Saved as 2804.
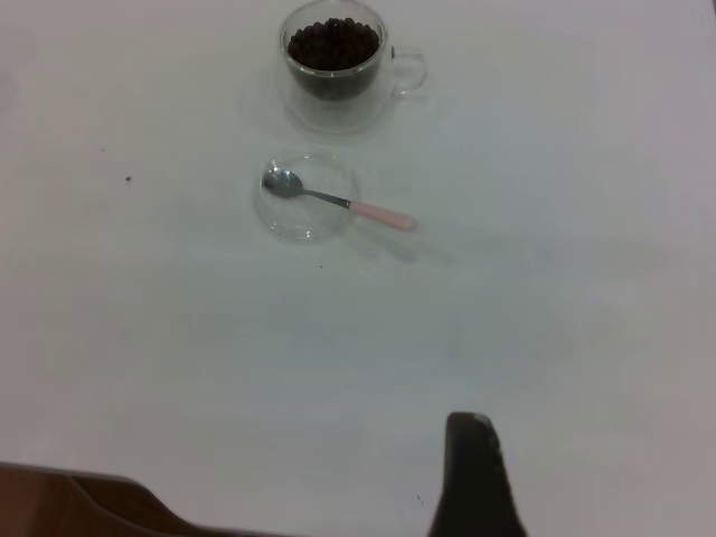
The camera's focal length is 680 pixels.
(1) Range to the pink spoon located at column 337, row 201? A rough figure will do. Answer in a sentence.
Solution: The depth of the pink spoon located at column 337, row 201 is 0.55 meters.
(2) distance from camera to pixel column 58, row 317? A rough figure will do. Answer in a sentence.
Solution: The camera sees pixel column 58, row 317 at a depth of 0.51 meters.
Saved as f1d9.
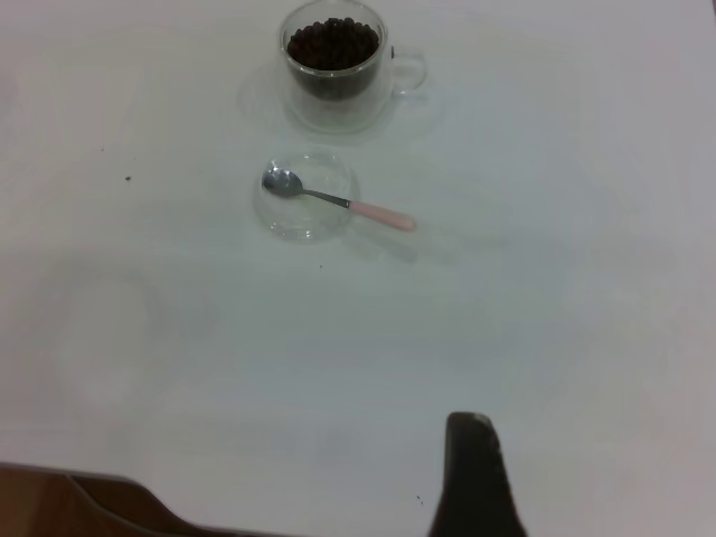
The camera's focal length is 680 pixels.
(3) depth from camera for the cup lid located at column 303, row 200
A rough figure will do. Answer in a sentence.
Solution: The scene depth at the cup lid located at column 303, row 200 is 0.56 meters.
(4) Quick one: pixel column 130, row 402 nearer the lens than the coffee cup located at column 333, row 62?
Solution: Yes
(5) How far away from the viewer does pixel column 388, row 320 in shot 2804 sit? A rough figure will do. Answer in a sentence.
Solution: The depth of pixel column 388, row 320 in shot 2804 is 0.50 meters.
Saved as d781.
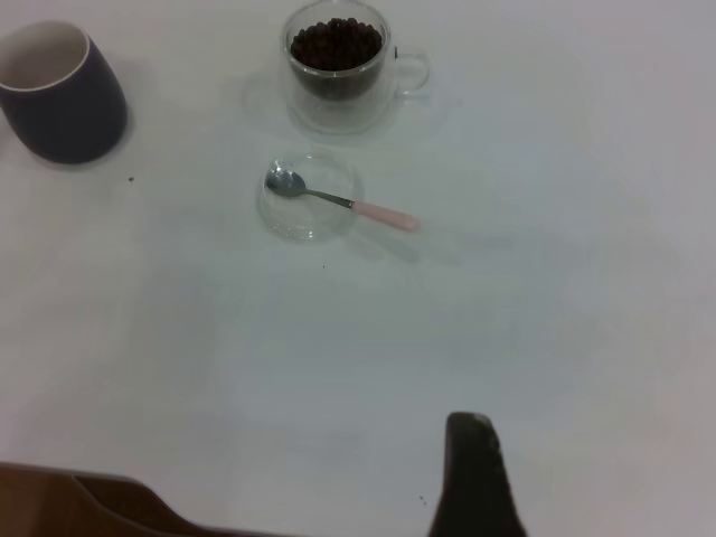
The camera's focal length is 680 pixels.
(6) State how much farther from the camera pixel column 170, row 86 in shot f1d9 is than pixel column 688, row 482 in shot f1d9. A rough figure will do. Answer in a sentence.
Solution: The front-to-back separation from pixel column 688, row 482 in shot f1d9 back to pixel column 170, row 86 in shot f1d9 is 0.17 meters.
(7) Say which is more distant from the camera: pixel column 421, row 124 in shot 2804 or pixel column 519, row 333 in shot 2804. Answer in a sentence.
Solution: Out of pixel column 421, row 124 in shot 2804 and pixel column 519, row 333 in shot 2804, the one further from the camera is pixel column 421, row 124 in shot 2804.
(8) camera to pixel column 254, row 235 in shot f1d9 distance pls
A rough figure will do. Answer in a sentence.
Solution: The camera sees pixel column 254, row 235 in shot f1d9 at a depth of 0.54 meters.
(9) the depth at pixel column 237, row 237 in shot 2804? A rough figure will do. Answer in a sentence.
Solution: Pixel column 237, row 237 in shot 2804 is at a depth of 0.54 meters.
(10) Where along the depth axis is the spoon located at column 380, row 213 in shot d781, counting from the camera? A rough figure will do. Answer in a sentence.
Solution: The range from the camera to the spoon located at column 380, row 213 in shot d781 is 0.54 meters.
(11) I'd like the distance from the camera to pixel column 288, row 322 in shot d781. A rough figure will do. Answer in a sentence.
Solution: Looking through the camera, pixel column 288, row 322 in shot d781 is about 0.51 meters away.
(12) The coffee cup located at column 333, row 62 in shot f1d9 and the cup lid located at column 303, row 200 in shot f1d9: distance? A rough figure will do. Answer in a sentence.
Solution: The real-world distance between the coffee cup located at column 333, row 62 in shot f1d9 and the cup lid located at column 303, row 200 in shot f1d9 is approximately 0.11 meters.
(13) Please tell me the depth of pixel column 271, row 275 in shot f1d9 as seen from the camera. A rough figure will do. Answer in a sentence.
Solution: Pixel column 271, row 275 in shot f1d9 appears at a camera distance of 0.52 meters.
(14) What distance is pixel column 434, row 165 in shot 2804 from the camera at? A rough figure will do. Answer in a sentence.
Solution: The distance between the lens and pixel column 434, row 165 in shot 2804 is 0.57 meters.
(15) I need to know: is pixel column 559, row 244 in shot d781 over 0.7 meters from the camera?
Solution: No
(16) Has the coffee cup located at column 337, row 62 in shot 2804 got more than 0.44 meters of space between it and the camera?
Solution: Yes
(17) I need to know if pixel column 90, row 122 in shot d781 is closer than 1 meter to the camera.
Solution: Yes
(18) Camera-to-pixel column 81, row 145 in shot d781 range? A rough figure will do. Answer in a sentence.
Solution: The z-distance from the camera to pixel column 81, row 145 in shot d781 is 0.57 meters.
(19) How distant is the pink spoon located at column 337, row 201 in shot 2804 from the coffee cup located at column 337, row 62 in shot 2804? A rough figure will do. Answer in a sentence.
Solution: The straight-line distance between the coffee cup located at column 337, row 62 in shot 2804 and the pink spoon located at column 337, row 201 in shot 2804 is 0.11 meters.
